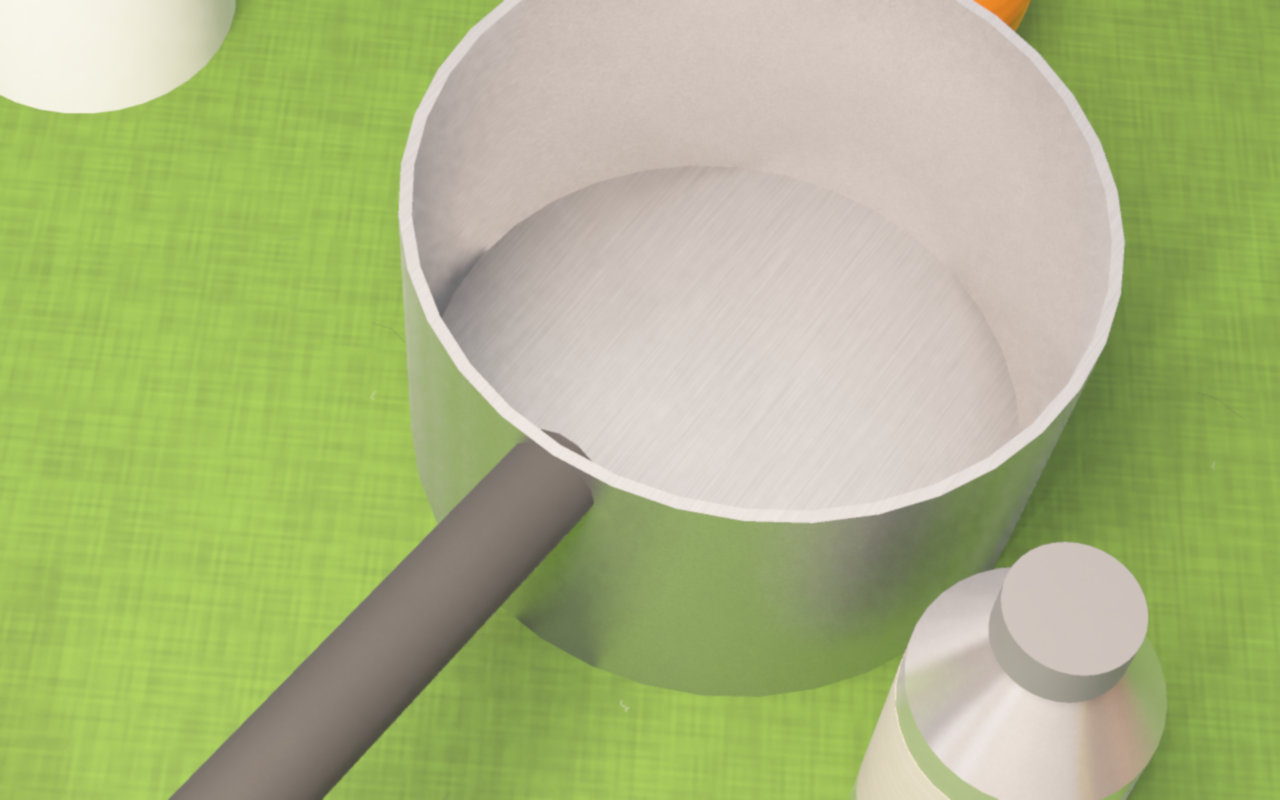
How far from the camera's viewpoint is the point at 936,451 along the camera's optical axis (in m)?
0.645

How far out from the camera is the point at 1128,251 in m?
0.690

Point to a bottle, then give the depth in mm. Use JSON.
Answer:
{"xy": [1023, 688], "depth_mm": 497}

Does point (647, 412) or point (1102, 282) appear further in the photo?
point (647, 412)

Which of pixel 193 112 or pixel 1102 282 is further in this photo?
pixel 193 112

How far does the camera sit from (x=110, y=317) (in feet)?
2.141

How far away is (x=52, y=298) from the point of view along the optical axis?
0.654m

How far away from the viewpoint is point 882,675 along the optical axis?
614mm

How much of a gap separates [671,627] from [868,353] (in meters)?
0.119

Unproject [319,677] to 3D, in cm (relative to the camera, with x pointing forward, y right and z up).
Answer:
(48.4, -6.3, -5.5)

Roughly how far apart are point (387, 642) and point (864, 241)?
238 millimetres

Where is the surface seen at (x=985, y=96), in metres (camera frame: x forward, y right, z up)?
(0.622, 0.088, 0.077)

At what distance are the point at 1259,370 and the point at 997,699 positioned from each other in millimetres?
207

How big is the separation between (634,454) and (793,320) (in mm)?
62

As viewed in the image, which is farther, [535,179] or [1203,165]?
[1203,165]

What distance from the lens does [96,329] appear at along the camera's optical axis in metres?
0.650

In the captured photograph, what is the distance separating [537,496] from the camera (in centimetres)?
52.4

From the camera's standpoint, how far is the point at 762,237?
67.7 centimetres
